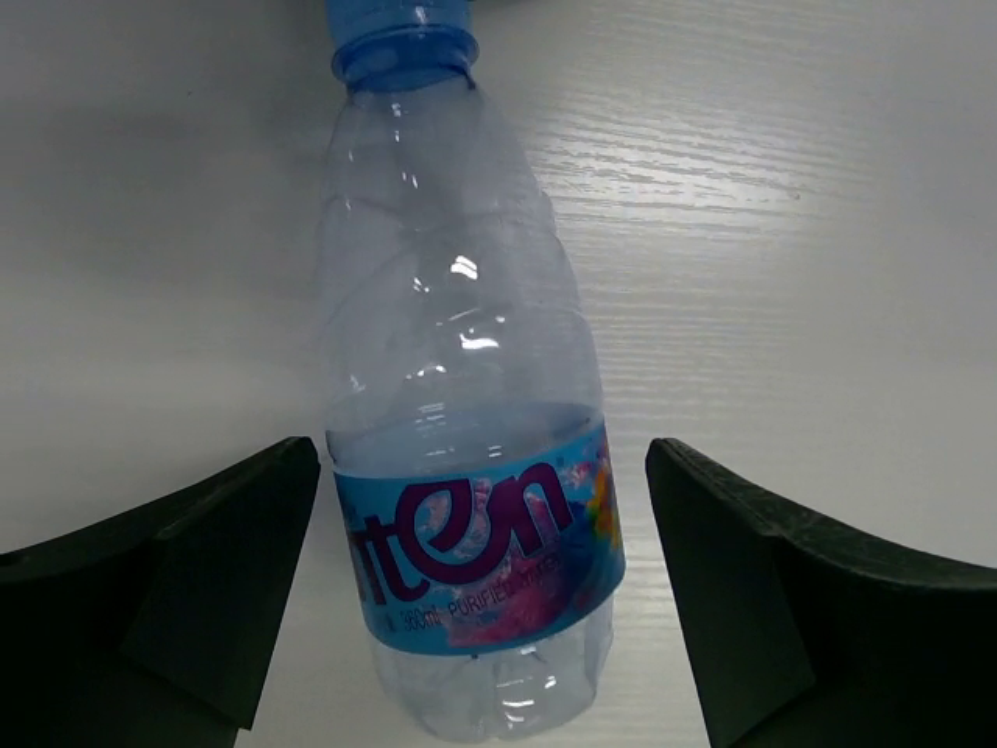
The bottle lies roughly 2.6 cm from the fingertips.
